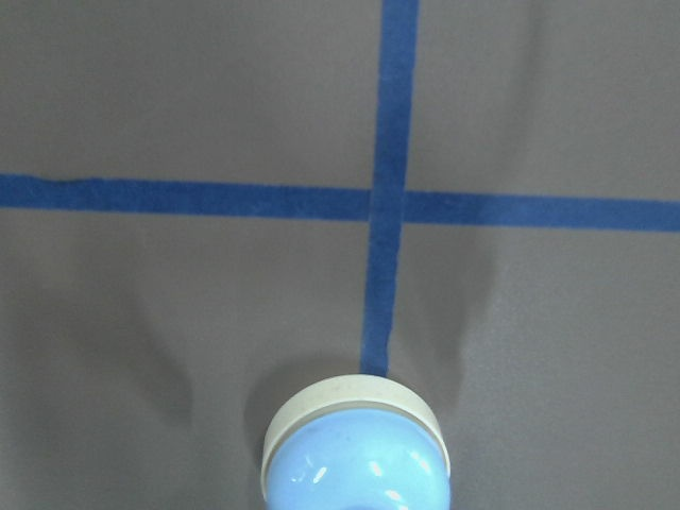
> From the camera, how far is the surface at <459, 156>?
17.2 cm
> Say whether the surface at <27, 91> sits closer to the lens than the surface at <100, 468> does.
yes
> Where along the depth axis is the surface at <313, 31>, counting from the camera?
16.0 cm
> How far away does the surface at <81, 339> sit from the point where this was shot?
18.2 cm
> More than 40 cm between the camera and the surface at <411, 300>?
no
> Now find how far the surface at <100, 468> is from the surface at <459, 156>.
18.2 cm
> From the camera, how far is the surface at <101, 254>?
17.5 cm
